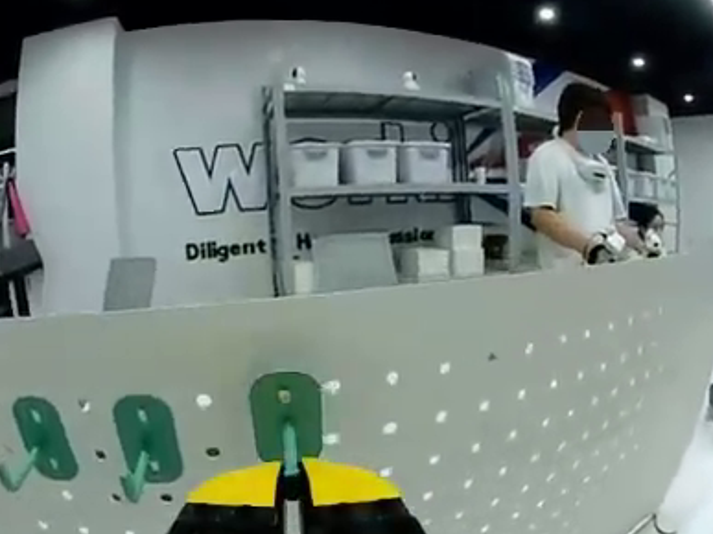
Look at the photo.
camera range to the white pegboard at pixel 476,400 (metres)	0.18
deeper of the spot at pixel 258,242 and the spot at pixel 111,483	spot at pixel 258,242
depth at the spot at pixel 150,232 (metres)	2.26
nearer the camera, the spot at pixel 446,378 or the spot at pixel 28,310	spot at pixel 446,378
depth at the spot at pixel 223,148 (metres)	2.35
depth to the spot at pixel 444,269 (metres)	2.47
